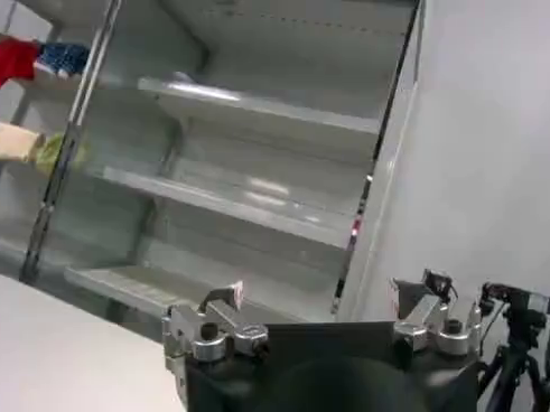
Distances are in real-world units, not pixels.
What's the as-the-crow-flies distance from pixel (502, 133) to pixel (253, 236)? ~108 cm
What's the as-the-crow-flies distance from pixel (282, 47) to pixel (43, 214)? ~106 cm
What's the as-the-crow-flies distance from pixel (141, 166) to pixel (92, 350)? ~99 cm
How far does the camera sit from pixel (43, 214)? ~123 cm
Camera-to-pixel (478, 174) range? ~140 cm
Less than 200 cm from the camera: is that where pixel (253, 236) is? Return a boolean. true
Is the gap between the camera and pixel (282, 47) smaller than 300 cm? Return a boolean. true
